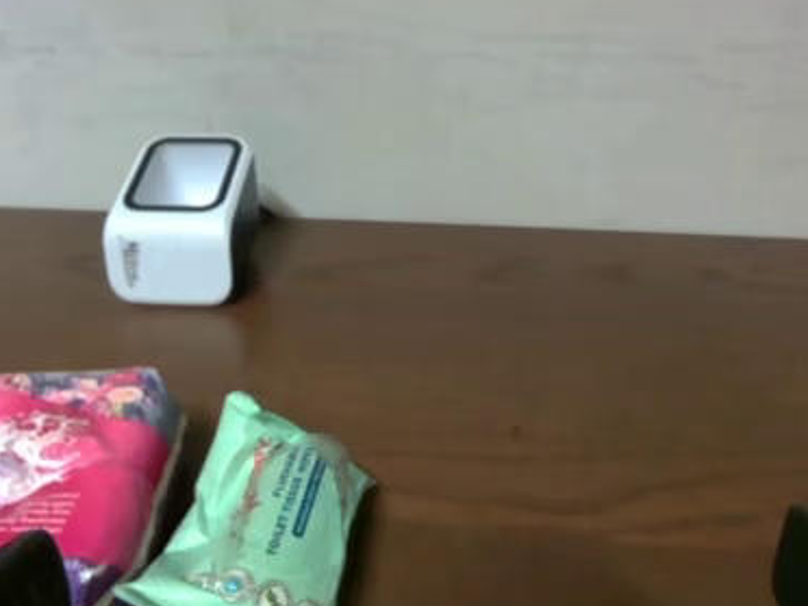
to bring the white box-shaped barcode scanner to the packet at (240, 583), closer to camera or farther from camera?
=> closer
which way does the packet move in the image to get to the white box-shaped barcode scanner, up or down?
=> up
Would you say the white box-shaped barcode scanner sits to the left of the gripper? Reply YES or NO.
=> YES
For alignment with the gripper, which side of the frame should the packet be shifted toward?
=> right
